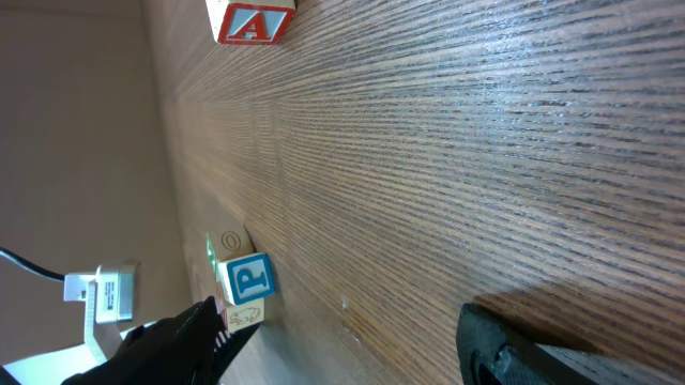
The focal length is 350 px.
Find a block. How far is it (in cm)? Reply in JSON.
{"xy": [248, 21], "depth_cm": 14.6}
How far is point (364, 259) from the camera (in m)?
0.135
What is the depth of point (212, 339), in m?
0.093
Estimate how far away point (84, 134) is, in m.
0.637
